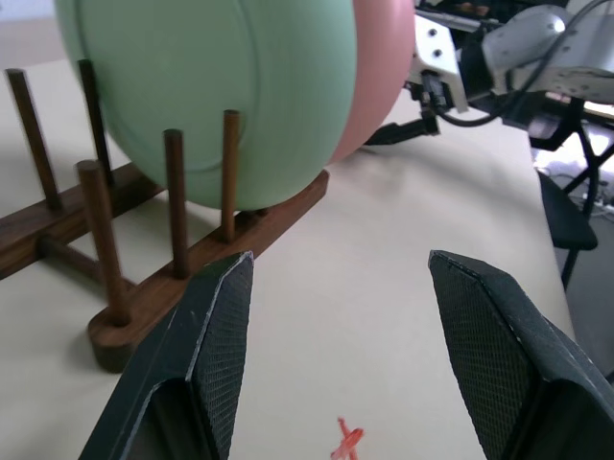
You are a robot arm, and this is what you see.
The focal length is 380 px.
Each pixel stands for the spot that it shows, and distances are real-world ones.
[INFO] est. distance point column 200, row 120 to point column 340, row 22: 0.088 m
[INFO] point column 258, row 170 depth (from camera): 0.207 m
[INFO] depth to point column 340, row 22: 0.162 m
